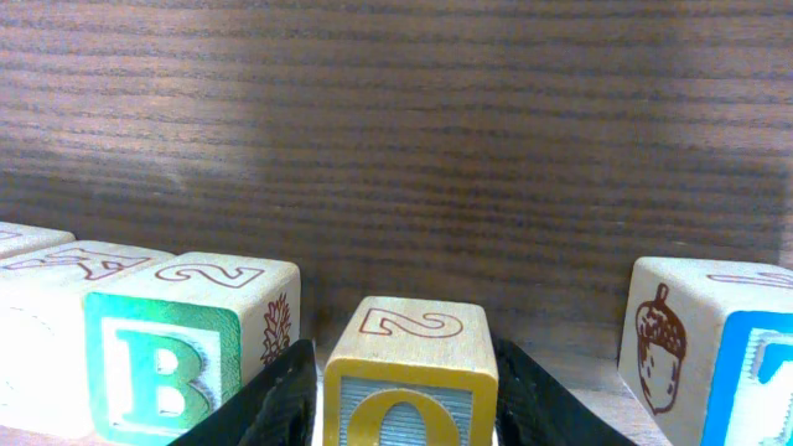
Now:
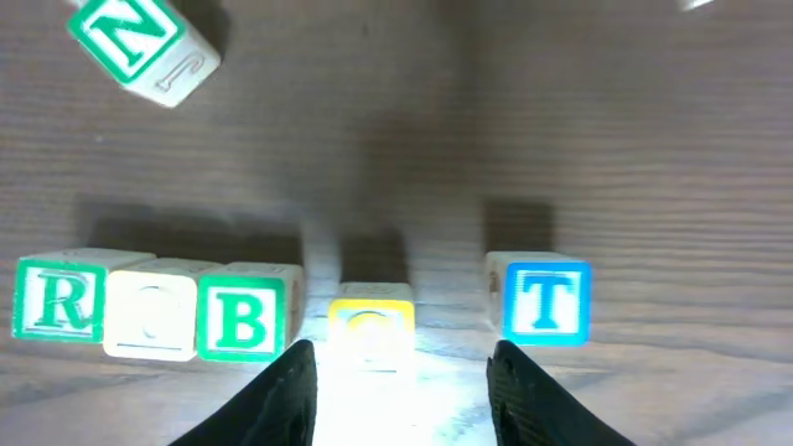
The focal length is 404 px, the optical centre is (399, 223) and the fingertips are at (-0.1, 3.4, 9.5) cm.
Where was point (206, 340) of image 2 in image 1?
[105, 408]
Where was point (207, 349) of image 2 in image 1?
[110, 424]
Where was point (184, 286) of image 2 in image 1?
[62, 310]
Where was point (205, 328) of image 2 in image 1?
[101, 389]
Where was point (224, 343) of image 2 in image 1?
[138, 417]
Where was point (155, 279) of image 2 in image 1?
[13, 294]
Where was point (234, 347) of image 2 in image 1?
[155, 424]
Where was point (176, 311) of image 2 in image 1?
[52, 353]
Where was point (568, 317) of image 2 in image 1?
out of view
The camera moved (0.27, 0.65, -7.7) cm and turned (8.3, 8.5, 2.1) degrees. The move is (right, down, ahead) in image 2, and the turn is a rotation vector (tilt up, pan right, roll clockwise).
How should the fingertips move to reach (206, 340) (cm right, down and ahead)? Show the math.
Same point in image 1: (105, 408)
Lens distortion: small
Without the rotation = (105, 408) rotated by (-8.3, -8.5, -2.1) degrees = (-24, 533)
Disparity in x = -24 - 206 = -230 px
Pixels from centre = -24 - 399 = -423 px
Depth = (focal length · move right - pixels from centre · move ahead) / disparity = (404 · 0.27 - (-423) · (-7.7)) / (-230) = (109.08 - 3257.1) / (-230) = -3148.02 / (-230) = 13.7 cm
Right of the camera = (x - centre x) · depth / focal length = (206 - 399) · 13.7 / 404 = -6.5 cm
Down from the camera = (y - centre y) · depth / focal length = (340 - 223) · 13.7 / 404 = 4.0 cm
From the fingertips = (right, down, depth) - fingertips = (-6.5, 4.0, 13.7) - (-0.1, 3.4, 9.5) = (-6.4, 0.6, 4.2) cm
Is that point where the fingertips would close? no
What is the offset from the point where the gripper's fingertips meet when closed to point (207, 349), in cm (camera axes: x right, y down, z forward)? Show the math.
Same point in image 1: (110, 424)
Lens distortion: small
Without the rotation = (110, 424) rotated by (-8.3, -8.5, -2.1) degrees = (-19, 554)
Disparity in x = -19 - 207 = -226 px
Pixels from centre = -19 - 399 = -418 px
Depth = (focal length · move right - pixels from centre · move ahead) / disparity = (404 · 0.27 - (-418) · (-7.7)) / (-226) = (109.08 - 3218.6) / (-226) = -3109.52 / (-226) = 13.8 cm
Right of the camera = (x - centre x) · depth / focal length = (207 - 399) · 13.8 / 404 = -6.6 cm
Down from the camera = (y - centre y) · depth / focal length = (349 - 223) · 13.8 / 404 = 4.3 cm
From the fingertips = (right, down, depth) - fingertips = (-6.6, 4.3, 13.8) - (-0.1, 3.4, 9.5) = (-6.5, 0.9, 4.3) cm
Is that point where the fingertips would close? no
